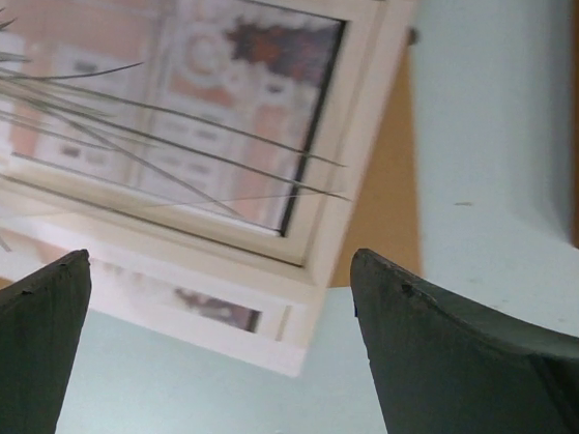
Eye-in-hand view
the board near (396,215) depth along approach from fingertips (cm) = 4
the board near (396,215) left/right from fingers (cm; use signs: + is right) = +8
